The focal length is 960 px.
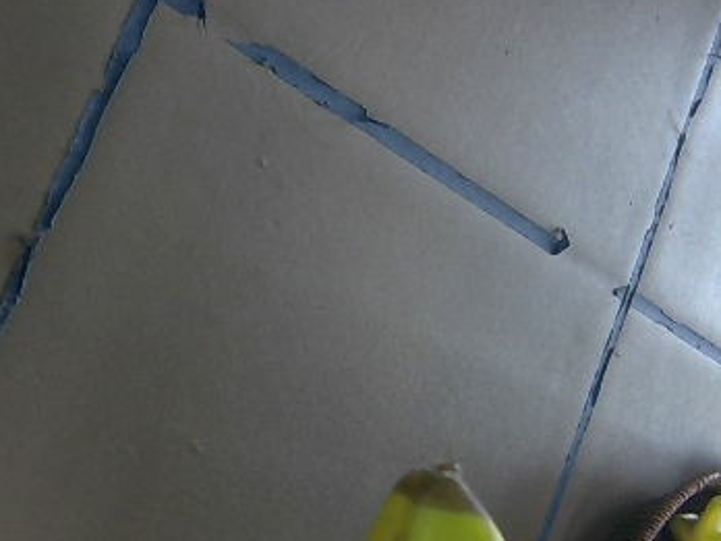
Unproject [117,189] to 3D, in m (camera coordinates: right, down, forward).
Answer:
(-0.093, -0.031, 0.365)

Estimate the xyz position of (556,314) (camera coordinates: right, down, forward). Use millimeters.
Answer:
(116, 26, 581)

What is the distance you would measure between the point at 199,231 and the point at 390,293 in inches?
4.76

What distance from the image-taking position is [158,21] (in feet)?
1.189

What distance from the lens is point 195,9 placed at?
37.3cm

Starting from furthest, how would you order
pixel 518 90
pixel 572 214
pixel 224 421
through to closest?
pixel 572 214 > pixel 518 90 > pixel 224 421

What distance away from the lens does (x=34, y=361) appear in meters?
0.356

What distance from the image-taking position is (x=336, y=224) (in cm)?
44.6

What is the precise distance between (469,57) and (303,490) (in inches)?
9.03

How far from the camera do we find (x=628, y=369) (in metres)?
0.650

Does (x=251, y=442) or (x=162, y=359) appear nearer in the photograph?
(x=162, y=359)

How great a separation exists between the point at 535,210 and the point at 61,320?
28.9cm

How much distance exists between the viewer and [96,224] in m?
0.362

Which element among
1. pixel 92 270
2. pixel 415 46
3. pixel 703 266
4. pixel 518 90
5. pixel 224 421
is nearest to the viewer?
pixel 92 270

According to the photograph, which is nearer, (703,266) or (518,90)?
(518,90)

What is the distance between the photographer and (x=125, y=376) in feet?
1.260

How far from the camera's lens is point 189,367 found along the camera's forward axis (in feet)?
1.329

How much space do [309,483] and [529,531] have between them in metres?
0.195

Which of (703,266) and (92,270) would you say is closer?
(92,270)

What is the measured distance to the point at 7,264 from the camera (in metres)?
0.341

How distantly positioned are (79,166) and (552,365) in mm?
337

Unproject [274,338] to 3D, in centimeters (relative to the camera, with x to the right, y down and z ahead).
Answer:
(-3.9, 3.1, 43.4)

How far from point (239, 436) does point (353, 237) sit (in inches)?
4.14
